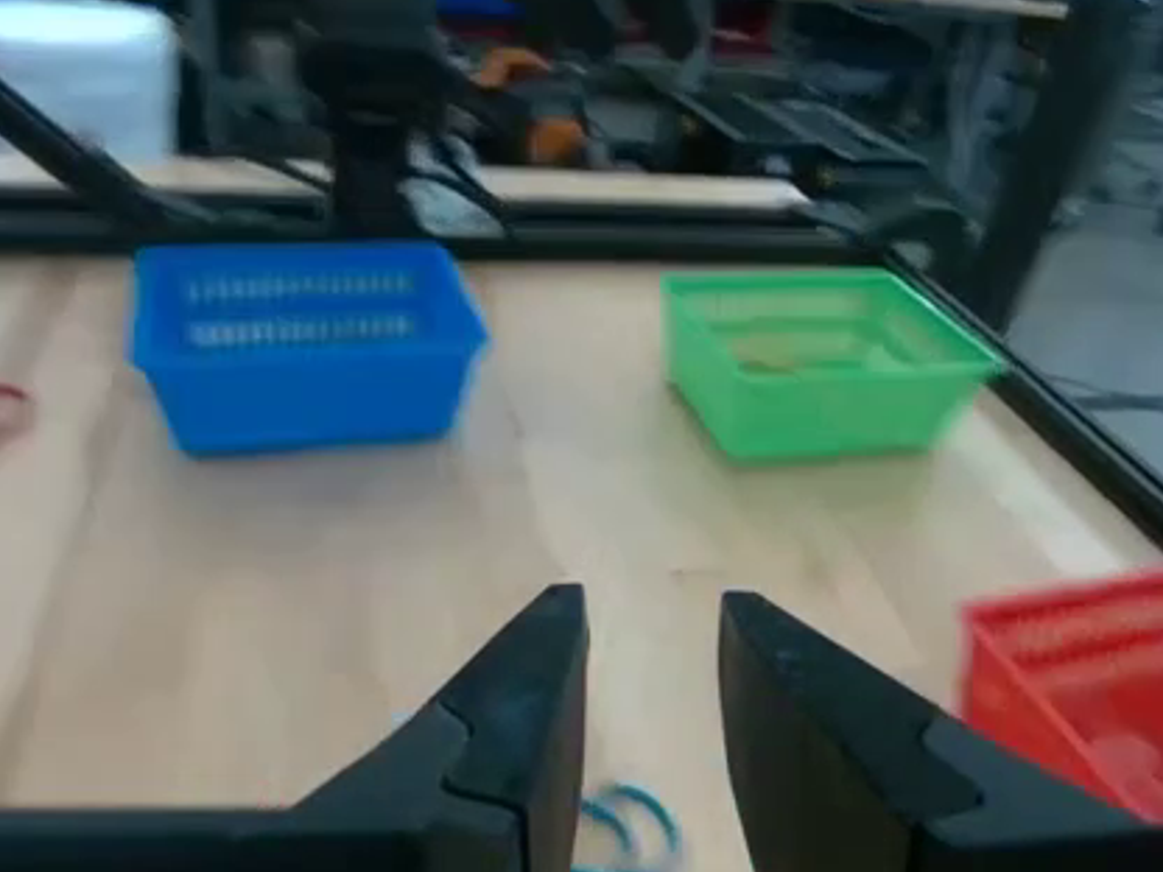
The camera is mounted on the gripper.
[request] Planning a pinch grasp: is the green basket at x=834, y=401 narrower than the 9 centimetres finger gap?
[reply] no
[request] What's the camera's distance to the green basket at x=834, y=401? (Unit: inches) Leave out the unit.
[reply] 17.3
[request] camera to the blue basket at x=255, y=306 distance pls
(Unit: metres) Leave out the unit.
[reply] 0.476
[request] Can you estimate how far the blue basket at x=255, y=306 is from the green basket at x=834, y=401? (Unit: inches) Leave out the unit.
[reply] 11.9
